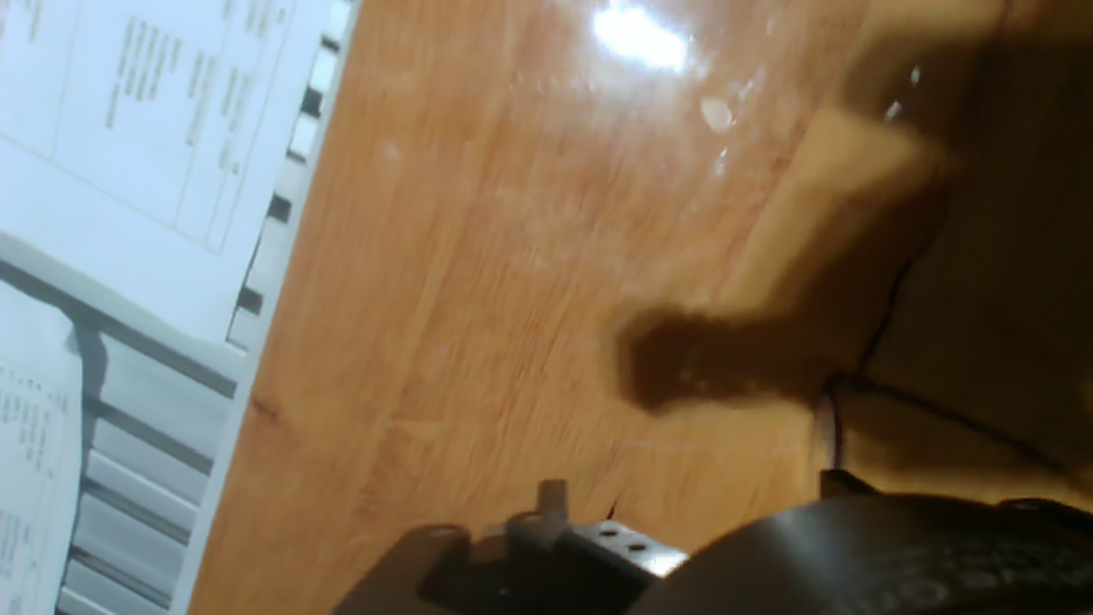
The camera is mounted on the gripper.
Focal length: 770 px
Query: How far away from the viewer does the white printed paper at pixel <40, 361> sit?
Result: about 0.369 m
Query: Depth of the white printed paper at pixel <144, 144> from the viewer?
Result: about 0.324 m
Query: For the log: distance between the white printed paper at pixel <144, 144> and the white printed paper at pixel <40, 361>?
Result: about 0.127 m
